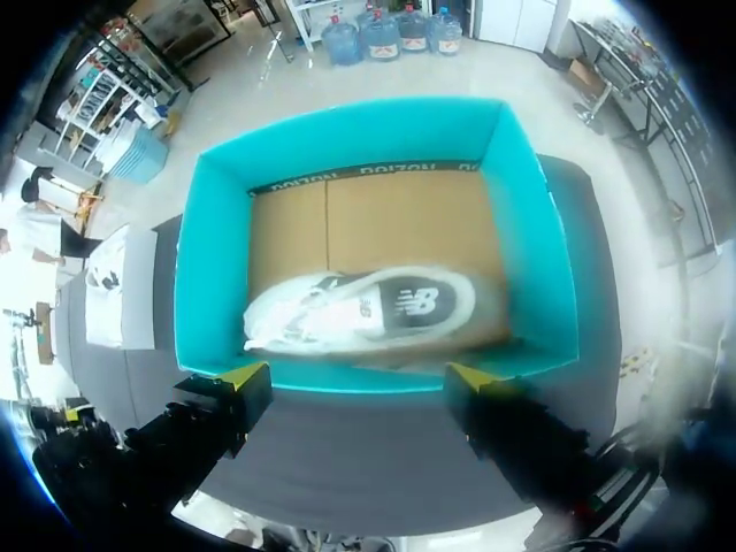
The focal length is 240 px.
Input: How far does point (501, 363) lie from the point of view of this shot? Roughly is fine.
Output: 0.19 m.
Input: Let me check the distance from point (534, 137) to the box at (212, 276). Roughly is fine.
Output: 1.76 m.
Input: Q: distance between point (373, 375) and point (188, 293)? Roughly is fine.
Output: 0.23 m.
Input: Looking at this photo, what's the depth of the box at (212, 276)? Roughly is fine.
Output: 0.28 m.
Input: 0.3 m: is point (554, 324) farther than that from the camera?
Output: No.
